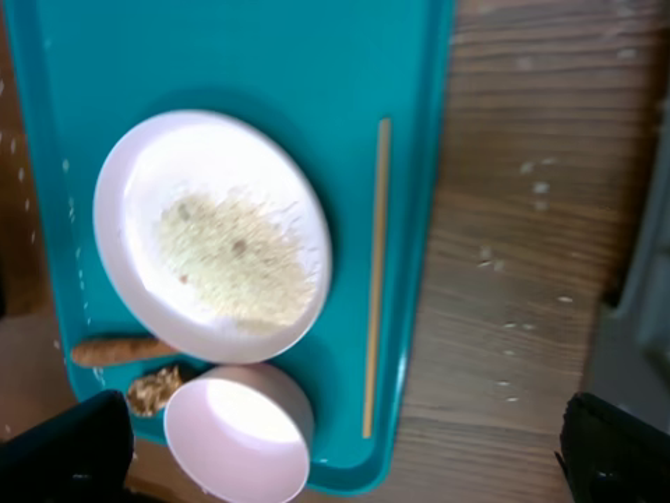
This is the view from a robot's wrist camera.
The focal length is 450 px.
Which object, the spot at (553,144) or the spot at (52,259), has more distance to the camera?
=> the spot at (52,259)
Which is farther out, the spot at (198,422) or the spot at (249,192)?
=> the spot at (198,422)
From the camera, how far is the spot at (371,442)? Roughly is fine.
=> 36 cm
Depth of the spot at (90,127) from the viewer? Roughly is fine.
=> 34 cm
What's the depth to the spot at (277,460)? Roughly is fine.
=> 37 cm
